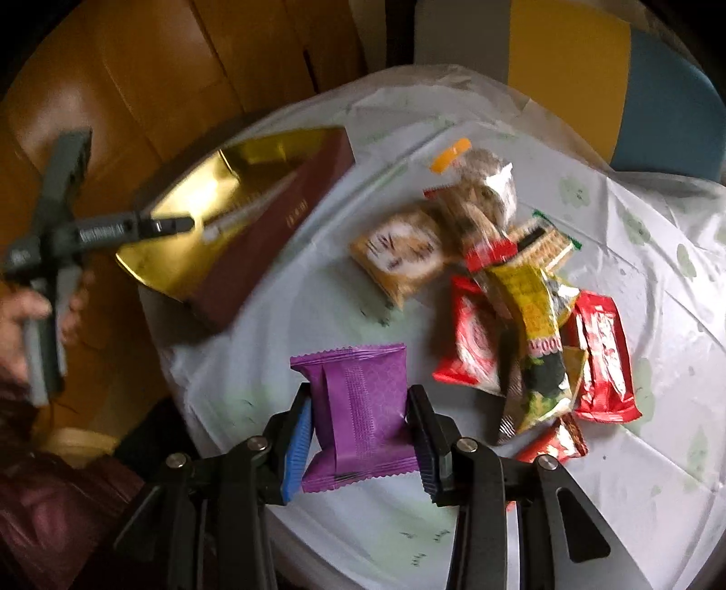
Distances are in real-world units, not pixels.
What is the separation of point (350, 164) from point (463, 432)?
0.319m

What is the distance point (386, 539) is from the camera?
0.129 meters

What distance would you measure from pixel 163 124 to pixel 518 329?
1165 millimetres

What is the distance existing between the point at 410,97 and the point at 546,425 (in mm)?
636

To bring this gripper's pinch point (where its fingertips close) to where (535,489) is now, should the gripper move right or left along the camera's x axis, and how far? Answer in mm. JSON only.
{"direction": "right", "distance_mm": 47}

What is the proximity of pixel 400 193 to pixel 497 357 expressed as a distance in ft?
0.648

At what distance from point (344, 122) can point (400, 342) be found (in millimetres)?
440

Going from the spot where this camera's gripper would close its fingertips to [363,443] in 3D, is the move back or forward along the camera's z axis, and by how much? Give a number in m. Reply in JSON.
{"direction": "back", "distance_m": 0.036}

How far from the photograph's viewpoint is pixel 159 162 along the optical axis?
2.316 feet

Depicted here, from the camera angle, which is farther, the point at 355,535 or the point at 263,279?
the point at 263,279

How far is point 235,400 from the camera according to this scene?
7.56 inches

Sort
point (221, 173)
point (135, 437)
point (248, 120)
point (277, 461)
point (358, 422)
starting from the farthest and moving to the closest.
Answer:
point (248, 120) → point (221, 173) → point (135, 437) → point (358, 422) → point (277, 461)

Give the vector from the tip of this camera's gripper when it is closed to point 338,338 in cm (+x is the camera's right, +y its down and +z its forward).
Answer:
(-1.7, -2.0, 7.4)

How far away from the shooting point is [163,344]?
0.808 feet

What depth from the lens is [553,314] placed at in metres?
0.143

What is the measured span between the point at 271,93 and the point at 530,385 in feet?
4.354

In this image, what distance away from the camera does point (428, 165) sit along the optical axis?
11.48 inches

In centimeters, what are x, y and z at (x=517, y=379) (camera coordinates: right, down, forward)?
(9.5, 3.8, 14.6)

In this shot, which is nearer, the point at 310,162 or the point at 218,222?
the point at 310,162

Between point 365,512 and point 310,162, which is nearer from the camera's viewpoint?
point 365,512

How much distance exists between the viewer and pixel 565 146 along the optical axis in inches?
20.24

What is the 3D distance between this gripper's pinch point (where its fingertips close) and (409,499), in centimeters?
8.0

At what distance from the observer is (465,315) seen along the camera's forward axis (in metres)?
0.177

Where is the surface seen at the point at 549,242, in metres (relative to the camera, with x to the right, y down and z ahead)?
(0.163, -0.064, 0.193)

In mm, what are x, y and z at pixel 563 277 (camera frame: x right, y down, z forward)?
(177, -35, 194)

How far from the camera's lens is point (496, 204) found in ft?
0.658

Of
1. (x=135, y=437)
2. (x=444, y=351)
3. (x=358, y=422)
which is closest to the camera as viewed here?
(x=358, y=422)
